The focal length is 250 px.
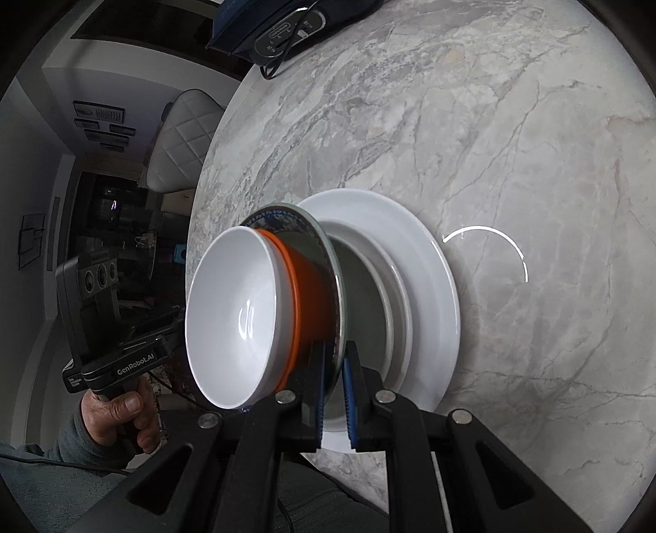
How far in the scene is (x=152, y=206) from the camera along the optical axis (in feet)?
11.560

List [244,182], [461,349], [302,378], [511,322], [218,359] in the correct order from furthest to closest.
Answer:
[244,182] → [218,359] → [461,349] → [511,322] → [302,378]

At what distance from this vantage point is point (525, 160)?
117mm

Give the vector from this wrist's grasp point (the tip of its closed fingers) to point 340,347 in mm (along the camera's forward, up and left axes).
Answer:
(-13, 7, -4)

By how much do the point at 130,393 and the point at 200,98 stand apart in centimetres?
109.5

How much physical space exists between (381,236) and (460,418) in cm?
13.3

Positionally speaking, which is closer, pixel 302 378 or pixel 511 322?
pixel 302 378

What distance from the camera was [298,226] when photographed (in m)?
0.148

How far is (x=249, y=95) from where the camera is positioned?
415 millimetres

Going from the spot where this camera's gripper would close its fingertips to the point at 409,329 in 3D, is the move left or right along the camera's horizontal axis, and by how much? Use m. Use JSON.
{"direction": "right", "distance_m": 0.048}

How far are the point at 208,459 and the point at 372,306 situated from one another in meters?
0.131

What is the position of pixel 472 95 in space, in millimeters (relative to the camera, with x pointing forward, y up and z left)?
(138, 157, -119)

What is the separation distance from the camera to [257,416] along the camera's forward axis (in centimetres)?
6.8

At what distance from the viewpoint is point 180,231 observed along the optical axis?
3048 millimetres

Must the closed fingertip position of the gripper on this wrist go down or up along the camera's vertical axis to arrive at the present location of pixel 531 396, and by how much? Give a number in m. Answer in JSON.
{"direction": "down", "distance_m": 0.035}

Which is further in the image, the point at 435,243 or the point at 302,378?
the point at 435,243

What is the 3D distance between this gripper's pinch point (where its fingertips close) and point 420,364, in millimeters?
60

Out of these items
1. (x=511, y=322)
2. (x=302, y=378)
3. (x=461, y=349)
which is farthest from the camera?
(x=461, y=349)

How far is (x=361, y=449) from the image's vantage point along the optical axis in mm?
67

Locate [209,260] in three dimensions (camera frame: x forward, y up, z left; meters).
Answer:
(0.170, 0.019, 0.088)

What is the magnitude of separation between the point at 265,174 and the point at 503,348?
0.337m

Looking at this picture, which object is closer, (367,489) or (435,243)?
(435,243)

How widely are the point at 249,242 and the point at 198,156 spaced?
0.987 meters

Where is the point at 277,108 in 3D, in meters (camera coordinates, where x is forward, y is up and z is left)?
(0.324, 0.284, 0.083)

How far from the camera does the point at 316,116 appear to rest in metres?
0.259

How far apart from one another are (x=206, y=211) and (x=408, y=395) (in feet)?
1.615

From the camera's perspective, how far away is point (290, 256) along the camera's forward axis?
0.132 metres
